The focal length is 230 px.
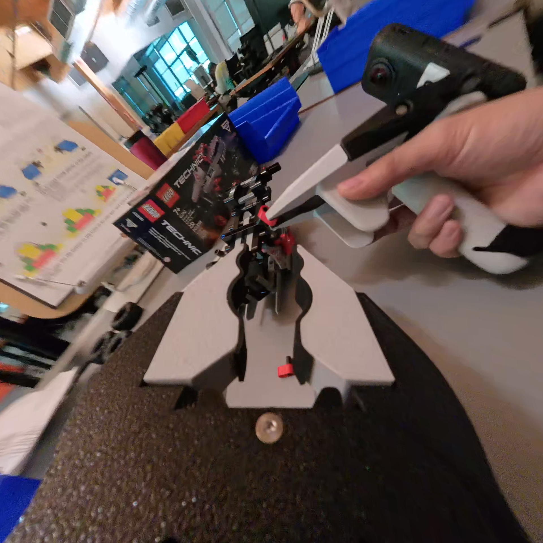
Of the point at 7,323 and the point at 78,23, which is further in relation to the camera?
the point at 78,23

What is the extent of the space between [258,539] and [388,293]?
0.642 feet

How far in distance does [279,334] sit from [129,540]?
204 millimetres

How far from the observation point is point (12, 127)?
405 mm

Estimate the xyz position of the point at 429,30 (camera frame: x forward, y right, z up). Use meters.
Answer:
(0.465, 0.322, 0.492)

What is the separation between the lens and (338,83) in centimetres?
58.8

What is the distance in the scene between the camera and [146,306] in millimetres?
445

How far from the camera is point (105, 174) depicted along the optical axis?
44.9 cm

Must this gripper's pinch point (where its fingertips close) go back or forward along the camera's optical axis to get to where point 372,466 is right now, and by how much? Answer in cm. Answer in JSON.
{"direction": "back", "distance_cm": 10.8}

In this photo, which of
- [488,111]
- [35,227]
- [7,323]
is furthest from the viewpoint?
[7,323]

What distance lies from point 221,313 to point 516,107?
17.1cm

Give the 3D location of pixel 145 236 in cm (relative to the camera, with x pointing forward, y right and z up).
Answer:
(40.0, -22.2, 6.2)

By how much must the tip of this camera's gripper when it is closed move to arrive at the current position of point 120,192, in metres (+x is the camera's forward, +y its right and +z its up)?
(0.300, -0.299, 0.142)

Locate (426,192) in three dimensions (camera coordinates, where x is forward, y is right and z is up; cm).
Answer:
(15.3, 10.4, 5.3)

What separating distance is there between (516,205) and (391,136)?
0.266 feet

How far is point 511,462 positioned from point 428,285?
11.1 centimetres

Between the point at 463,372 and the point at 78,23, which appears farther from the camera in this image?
the point at 78,23

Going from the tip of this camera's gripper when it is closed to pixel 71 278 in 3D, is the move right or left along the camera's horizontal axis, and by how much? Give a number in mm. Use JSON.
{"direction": "left", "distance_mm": 340}

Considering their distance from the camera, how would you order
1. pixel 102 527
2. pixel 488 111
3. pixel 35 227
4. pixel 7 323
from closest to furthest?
pixel 102 527
pixel 488 111
pixel 35 227
pixel 7 323

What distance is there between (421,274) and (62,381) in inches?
20.90

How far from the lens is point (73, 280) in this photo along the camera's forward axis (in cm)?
38.8

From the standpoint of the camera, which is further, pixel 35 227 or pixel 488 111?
pixel 35 227

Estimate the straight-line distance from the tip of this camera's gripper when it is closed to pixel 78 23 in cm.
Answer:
625.0

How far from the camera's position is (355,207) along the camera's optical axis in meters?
0.148

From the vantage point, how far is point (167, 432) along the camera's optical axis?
49 millimetres

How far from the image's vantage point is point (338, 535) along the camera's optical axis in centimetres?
3.7

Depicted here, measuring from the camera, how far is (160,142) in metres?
1.781
